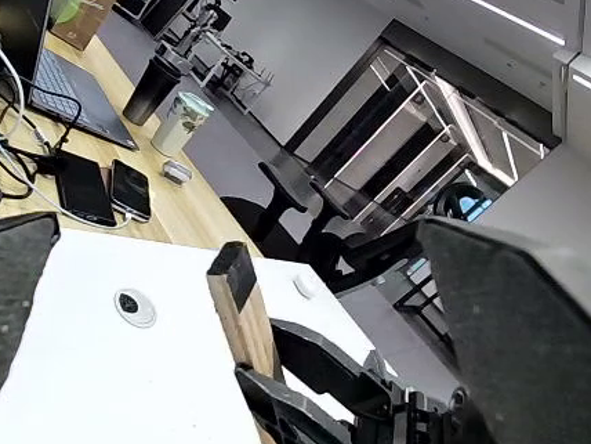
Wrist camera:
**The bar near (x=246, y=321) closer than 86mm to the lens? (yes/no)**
No

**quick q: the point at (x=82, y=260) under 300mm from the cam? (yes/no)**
No

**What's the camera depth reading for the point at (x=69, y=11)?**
1118mm

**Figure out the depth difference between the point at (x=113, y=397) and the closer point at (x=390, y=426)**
160mm

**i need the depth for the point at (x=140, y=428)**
376mm

